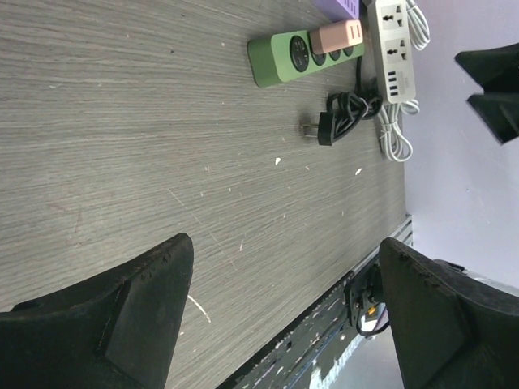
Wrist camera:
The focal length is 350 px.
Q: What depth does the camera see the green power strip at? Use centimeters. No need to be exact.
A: About 34 centimetres
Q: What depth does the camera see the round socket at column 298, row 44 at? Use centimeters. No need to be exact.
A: About 36 centimetres
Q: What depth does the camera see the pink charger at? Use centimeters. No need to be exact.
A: About 36 centimetres
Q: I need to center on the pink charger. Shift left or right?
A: Right
